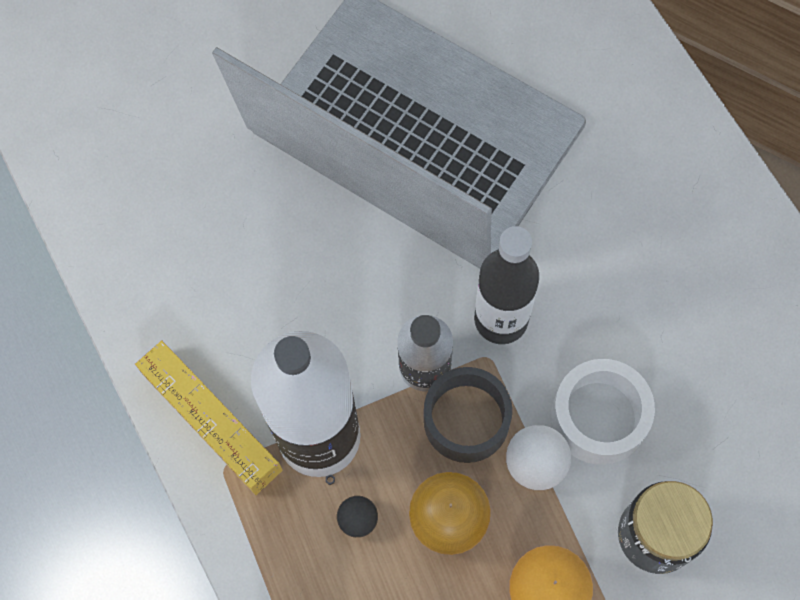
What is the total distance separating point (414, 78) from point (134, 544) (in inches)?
34.46

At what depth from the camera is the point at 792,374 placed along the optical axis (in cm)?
139.8

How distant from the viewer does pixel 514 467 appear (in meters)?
1.320

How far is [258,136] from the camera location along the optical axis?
149.7 centimetres

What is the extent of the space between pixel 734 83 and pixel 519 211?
88.0cm

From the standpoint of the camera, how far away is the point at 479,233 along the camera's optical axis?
1.313m

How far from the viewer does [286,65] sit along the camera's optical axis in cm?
152.9

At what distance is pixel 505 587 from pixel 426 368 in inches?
9.45

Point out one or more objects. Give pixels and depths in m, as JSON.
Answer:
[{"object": "bottle", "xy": [507, 288], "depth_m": 1.265}, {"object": "laptop", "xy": [416, 119], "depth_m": 1.490}]

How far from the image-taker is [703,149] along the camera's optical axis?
1485 mm

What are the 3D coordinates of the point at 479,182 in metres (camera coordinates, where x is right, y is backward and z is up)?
(0.090, -1.462, 0.132)

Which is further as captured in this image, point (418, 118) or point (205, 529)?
point (418, 118)

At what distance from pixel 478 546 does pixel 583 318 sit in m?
0.275

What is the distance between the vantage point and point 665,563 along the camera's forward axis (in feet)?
4.124

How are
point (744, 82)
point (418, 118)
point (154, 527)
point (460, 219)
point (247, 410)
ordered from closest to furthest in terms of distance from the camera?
point (460, 219), point (247, 410), point (418, 118), point (154, 527), point (744, 82)

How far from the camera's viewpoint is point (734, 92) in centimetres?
216.9

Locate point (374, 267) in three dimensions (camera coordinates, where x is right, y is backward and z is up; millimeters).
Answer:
(-28, -1445, 36)

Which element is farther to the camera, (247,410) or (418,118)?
(418,118)
